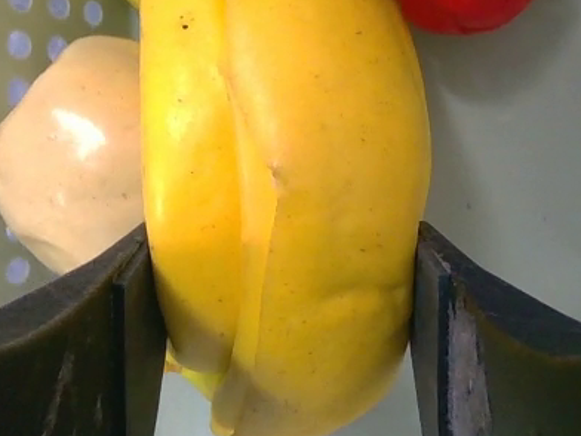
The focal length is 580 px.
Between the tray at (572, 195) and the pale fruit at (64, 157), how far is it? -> 14.5 centimeters
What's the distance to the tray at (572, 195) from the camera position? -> 17.2 centimeters
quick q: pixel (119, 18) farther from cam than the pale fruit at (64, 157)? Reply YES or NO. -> YES
